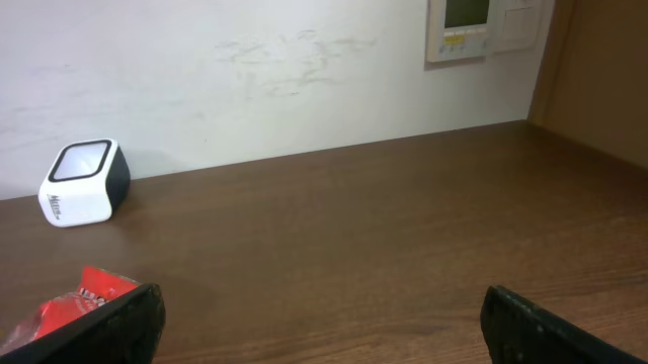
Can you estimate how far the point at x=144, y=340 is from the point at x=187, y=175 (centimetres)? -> 55.2 cm or so.
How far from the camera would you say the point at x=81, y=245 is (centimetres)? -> The depth is 43.3 cm.
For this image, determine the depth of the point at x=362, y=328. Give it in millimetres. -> 283 mm from the camera.
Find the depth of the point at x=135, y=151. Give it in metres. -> 0.585 m from the camera.
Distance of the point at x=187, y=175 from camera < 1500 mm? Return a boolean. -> True
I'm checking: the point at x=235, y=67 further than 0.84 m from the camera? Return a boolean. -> False
